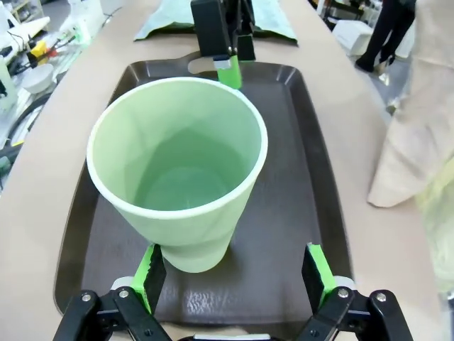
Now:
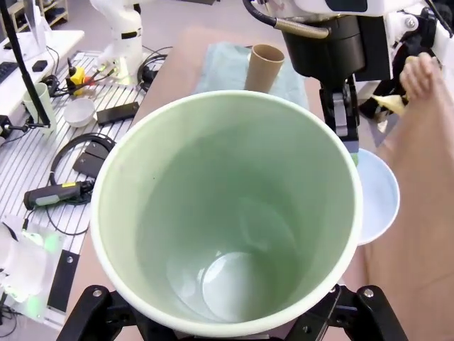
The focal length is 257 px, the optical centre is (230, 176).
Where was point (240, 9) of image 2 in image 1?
out of view
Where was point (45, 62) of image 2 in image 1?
[10, 47]
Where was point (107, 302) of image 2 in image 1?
on the gripper
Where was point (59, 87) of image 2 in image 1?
[22, 64]
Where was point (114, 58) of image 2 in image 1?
[74, 24]
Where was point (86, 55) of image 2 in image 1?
[52, 35]
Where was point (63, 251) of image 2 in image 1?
hidden
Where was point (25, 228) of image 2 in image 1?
out of view
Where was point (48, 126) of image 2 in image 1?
[5, 95]
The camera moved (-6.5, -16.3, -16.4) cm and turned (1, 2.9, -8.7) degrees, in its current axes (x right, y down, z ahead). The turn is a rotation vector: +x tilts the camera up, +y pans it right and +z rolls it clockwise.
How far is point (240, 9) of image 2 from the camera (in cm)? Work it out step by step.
Match in image 1: out of view, so can't triangulate
Depth ~ 320.9 cm
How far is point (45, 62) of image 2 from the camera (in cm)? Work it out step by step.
Match in image 1: (10, 47)
Lens distortion: too large to triangulate
Depth ~ 78.3 cm
